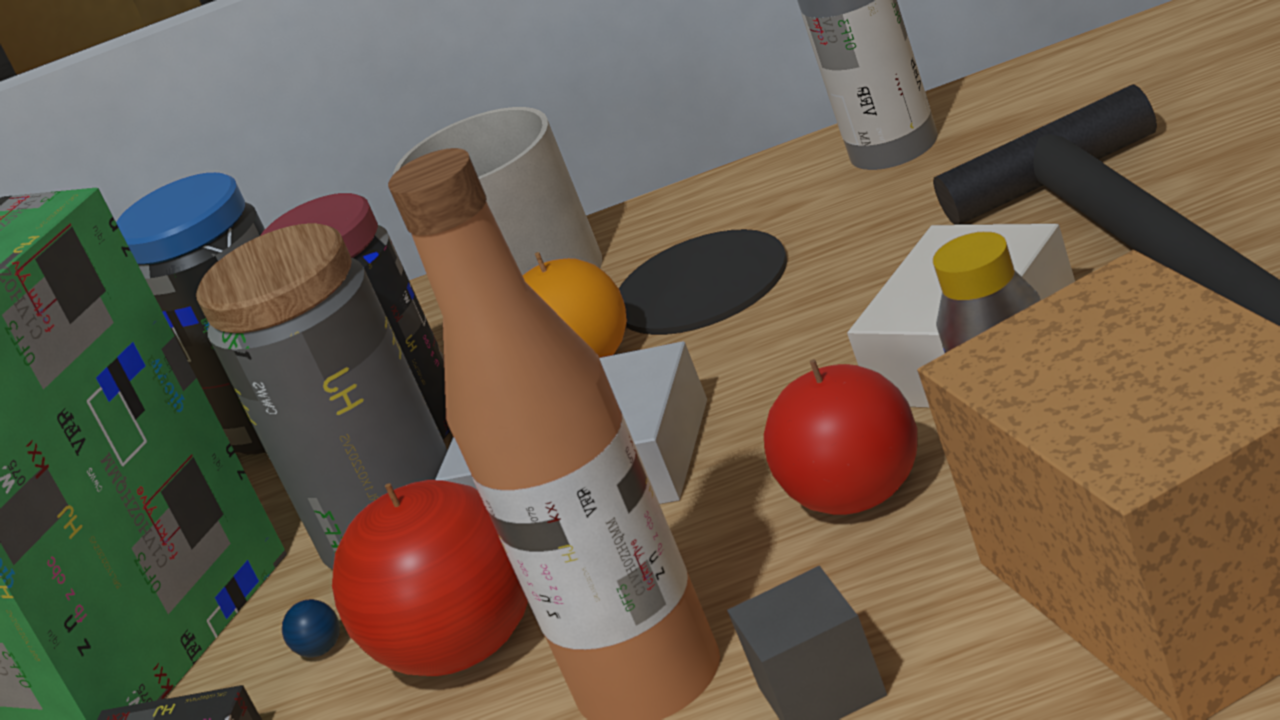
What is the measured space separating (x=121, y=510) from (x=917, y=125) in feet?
1.521

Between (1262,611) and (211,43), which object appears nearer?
(1262,611)

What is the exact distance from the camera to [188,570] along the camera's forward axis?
1.008 meters

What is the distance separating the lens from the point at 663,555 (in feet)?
2.776

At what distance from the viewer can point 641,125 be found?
1503mm

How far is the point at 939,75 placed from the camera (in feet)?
4.954

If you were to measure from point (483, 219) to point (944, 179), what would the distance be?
0.379 m

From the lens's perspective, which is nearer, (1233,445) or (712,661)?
(1233,445)

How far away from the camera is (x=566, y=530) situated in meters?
0.820

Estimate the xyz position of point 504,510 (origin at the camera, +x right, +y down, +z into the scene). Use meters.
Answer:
(-0.049, 0.055, 0.823)

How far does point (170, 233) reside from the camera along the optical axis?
109.4cm

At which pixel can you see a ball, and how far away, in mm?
[310, 628], 966 mm

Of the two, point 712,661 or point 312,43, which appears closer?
point 712,661

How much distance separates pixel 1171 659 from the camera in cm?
74.8

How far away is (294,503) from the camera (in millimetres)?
1015

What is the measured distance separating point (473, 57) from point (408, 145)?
0.074 metres

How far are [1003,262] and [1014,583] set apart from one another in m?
0.127

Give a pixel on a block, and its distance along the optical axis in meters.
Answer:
(808, 649), 0.812 meters

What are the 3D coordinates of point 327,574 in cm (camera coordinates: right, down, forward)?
(-14.3, 9.8, 103.7)
